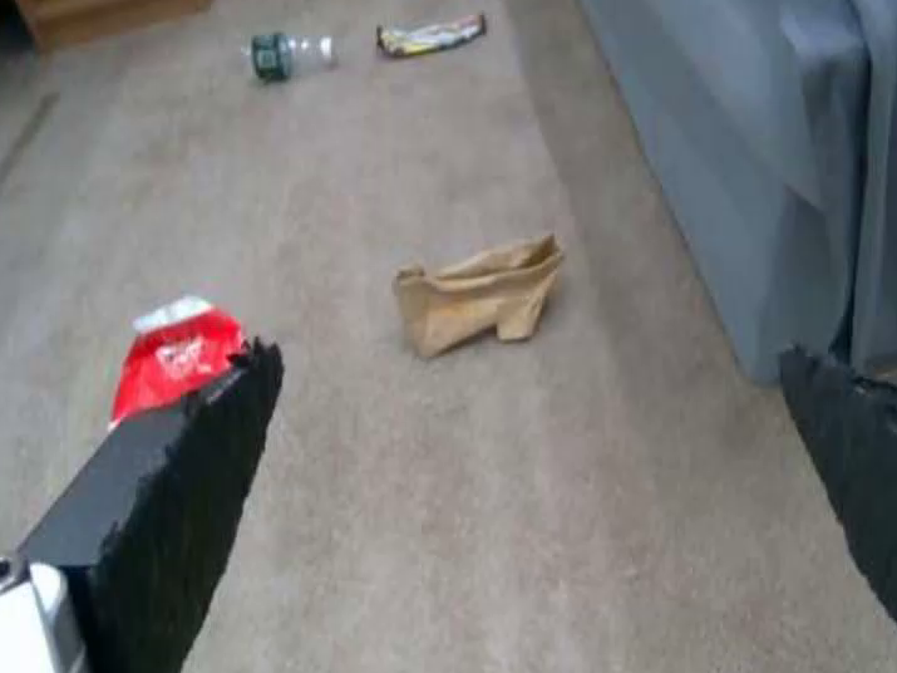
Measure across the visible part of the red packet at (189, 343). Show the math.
True size ~ 13.9 cm
Edge pixels: (120, 378), (236, 320)
Size in pixels = sqrt((236 - 120)**2 + (378 - 320)**2) = 130 px
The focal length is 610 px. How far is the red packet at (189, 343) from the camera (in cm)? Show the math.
Distance from the camera = focal length * true size / size in pixels = 610 * 13.9 / 130 = 65.2 cm
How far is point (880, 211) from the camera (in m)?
0.398
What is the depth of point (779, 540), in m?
0.505
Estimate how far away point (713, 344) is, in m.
0.632
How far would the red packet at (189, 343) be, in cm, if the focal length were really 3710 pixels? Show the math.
Distance from the camera = focal length * true size / size in pixels = 3710 * 13.9 / 130 = 396.7 cm
